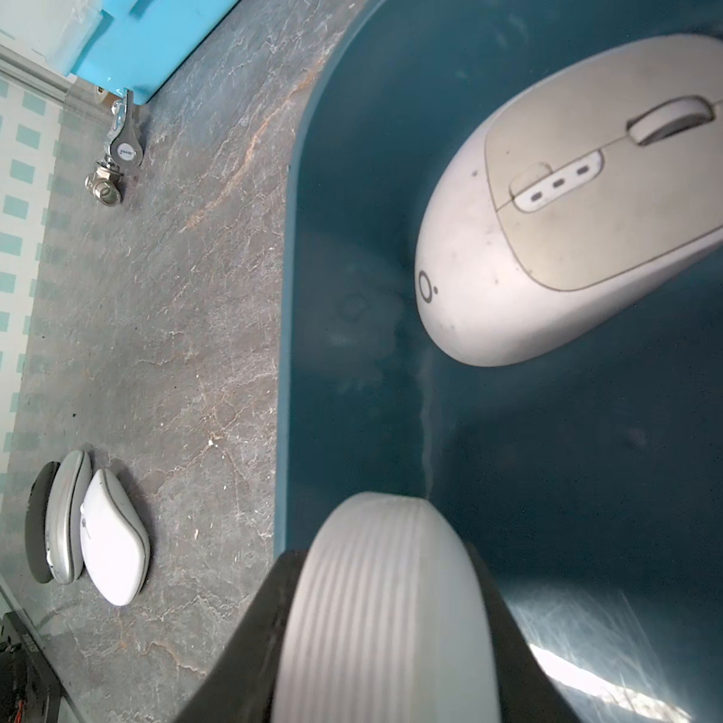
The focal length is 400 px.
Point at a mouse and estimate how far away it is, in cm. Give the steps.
Location: (114, 538)
Endpoints: (100, 468), (127, 604)
Span in pixels = √((127 − 100)² + (604 − 468)²) = 139 px
True span ≈ 10.1 cm
Depth = focal length × true span ÷ span in pixels = 400 × 10.1 ÷ 139 = 29.1 cm
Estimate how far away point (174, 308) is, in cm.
32.3
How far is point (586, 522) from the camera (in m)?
0.120
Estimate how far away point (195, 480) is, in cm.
27.1
